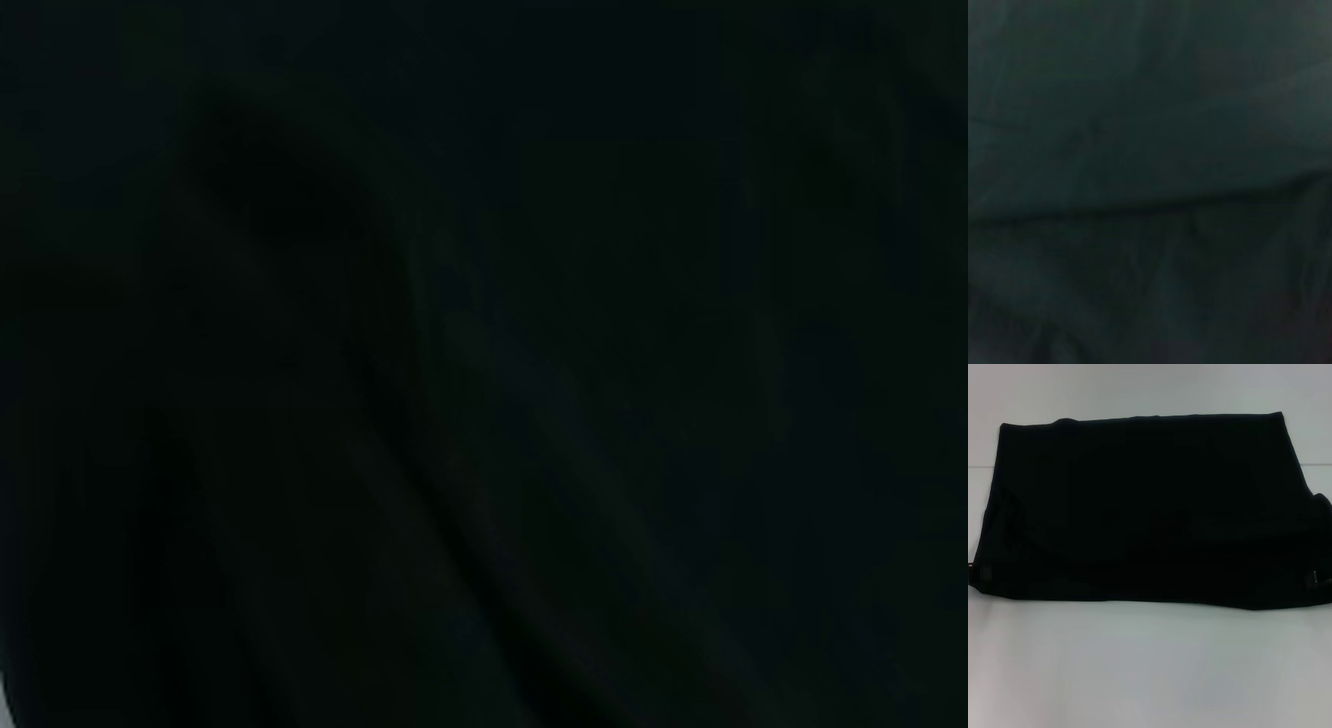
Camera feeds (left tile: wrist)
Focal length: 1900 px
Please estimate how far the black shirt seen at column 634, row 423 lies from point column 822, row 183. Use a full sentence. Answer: A string stretched from the black shirt seen at column 634, row 423 to point column 822, row 183 would measure 11.7 cm.
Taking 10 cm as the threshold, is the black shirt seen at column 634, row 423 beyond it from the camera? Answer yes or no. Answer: Yes
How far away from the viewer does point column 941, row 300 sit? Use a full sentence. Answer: Point column 941, row 300 has a depth from the camera of 42.6 cm.
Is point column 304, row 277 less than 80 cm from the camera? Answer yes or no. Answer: Yes
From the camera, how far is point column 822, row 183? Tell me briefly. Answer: The depth at point column 822, row 183 is 43.7 cm.
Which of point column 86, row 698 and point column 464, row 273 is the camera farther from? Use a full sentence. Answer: Depth comparison of point column 86, row 698 and point column 464, row 273: the farther is point column 464, row 273.
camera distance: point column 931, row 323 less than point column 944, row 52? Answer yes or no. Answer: Yes
